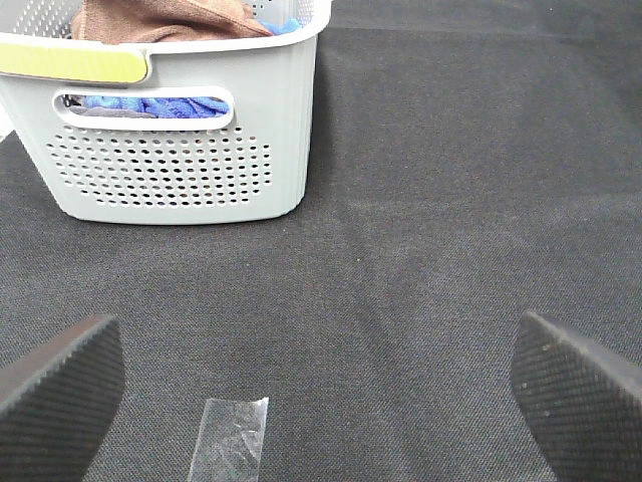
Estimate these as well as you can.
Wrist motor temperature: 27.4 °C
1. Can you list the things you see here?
A basket holding brown and blue cloths, a dark fabric surface, a piece of clear tape, and two ribbed gripper fingers.
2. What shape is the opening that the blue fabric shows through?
It is a long rectangle with rounded corners.
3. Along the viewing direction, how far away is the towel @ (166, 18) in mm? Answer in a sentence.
The towel @ (166, 18) sits about 465 mm away.
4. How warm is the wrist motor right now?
The wrist motor is at 27.4 °C.
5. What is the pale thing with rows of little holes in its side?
It is a plastic basket.
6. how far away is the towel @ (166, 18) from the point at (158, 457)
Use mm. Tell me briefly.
Roughly 371 mm.
